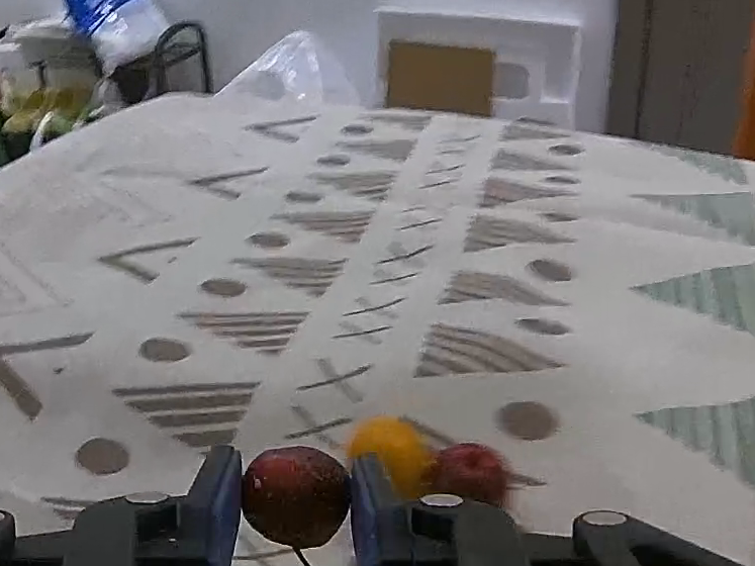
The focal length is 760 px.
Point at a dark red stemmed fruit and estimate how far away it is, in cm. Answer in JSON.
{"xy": [293, 491], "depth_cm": 12.4}
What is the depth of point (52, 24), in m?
1.86
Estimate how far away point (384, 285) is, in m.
0.31
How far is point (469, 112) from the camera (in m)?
1.65
